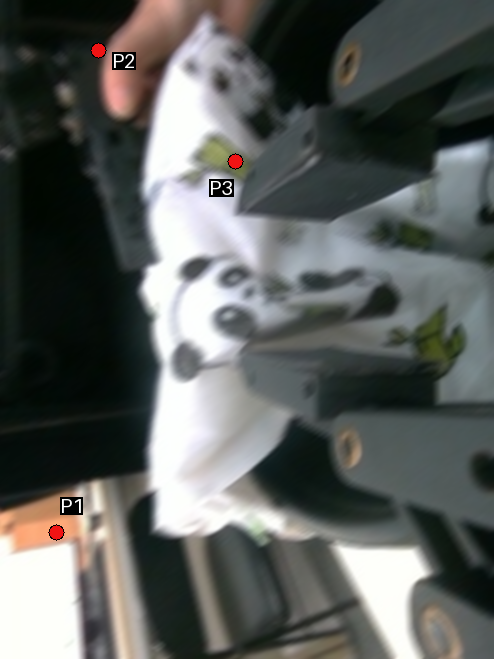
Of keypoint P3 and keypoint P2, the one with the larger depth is keypoint P2.
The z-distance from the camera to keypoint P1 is 214.9 cm.
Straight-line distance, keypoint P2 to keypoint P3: 16.4 cm.
